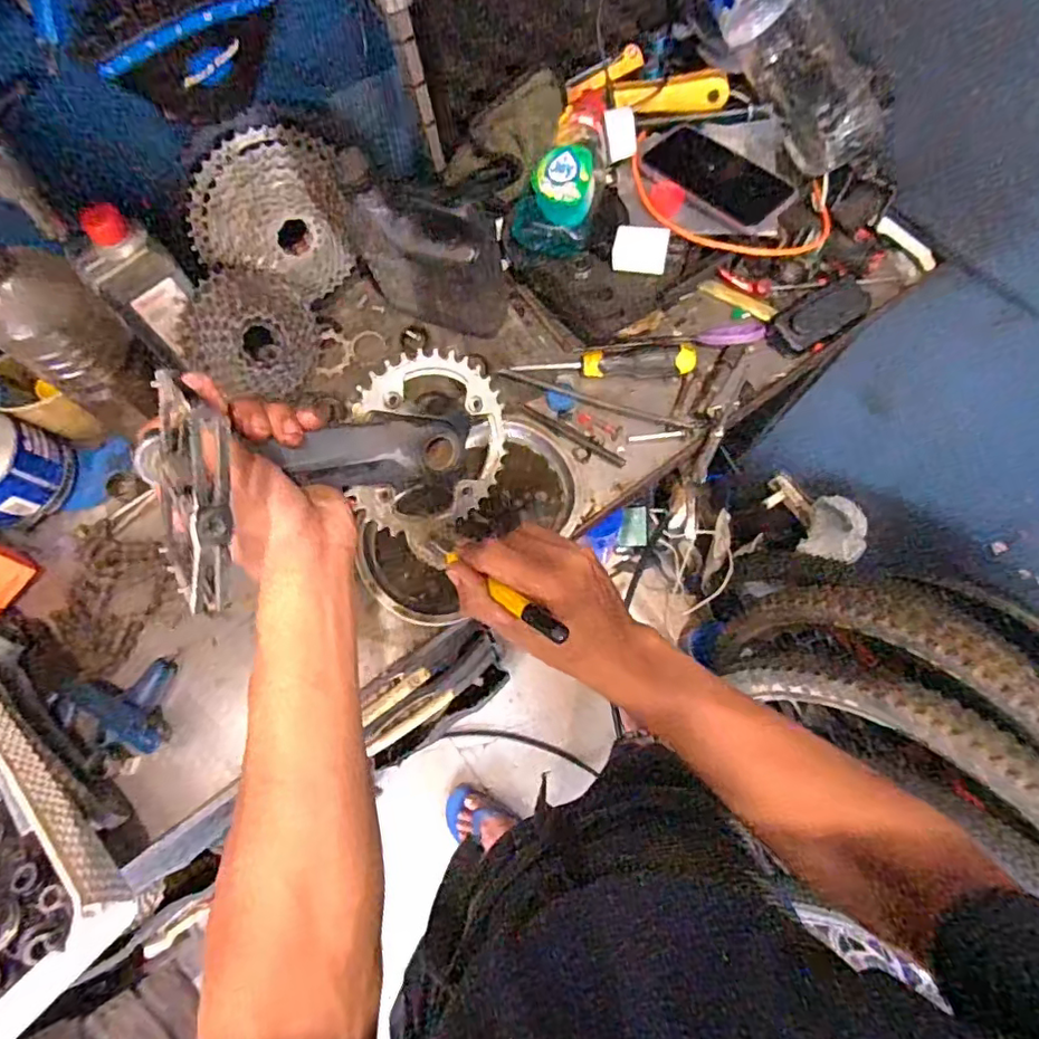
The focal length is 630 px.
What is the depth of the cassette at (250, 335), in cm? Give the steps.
Opposite edges: (179, 335), (320, 335)
Real span across the view ≈ 13.4 cm
Span in pixels = 320 - 179 = 141 px
Distance from the camera = focal length × real span / span in pixels = 630 × 13.4 / 141 = 59.9 cm
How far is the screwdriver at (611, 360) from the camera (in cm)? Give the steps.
Opposite edges: (500, 371), (697, 364)
Real span across the view ≈ 20.2 cm
Span in pixels = √((697 - 500)² + (371 - 364)²) = 197 px
Distance from the camera = focal length × real span / span in pixels = 630 × 20.2 / 197 = 64.6 cm
